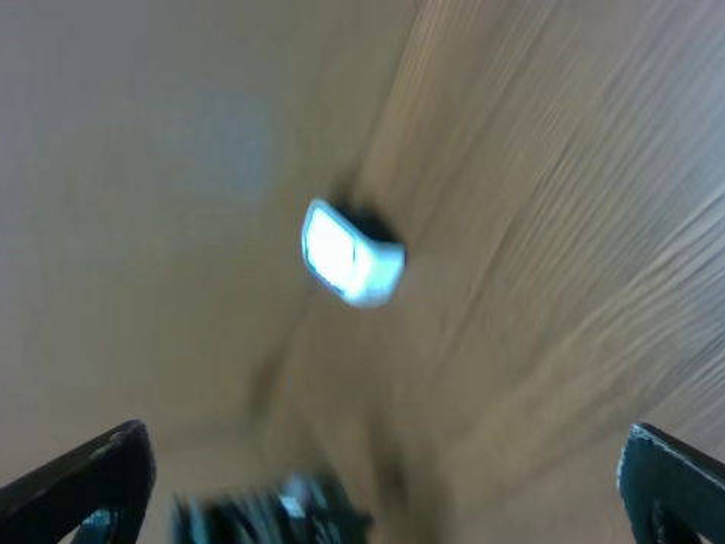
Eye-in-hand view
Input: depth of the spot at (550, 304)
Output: 45.9 cm
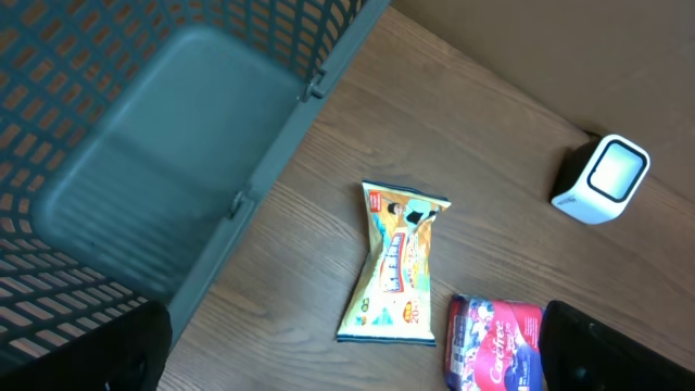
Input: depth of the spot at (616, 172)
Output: 53.9 cm
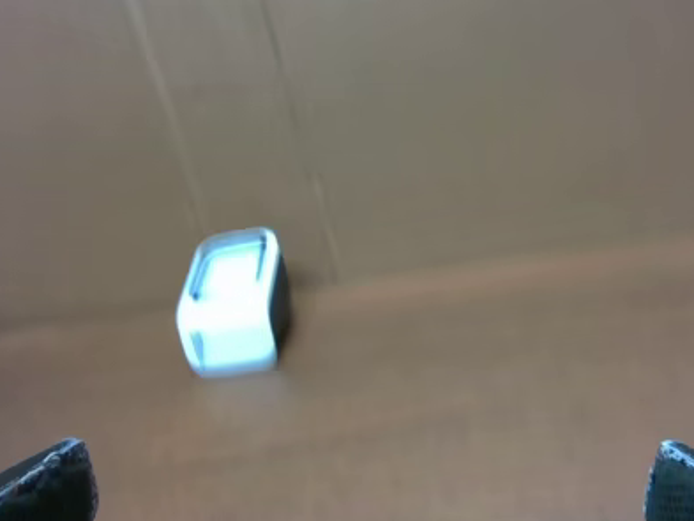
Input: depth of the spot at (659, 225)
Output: 58.3 cm
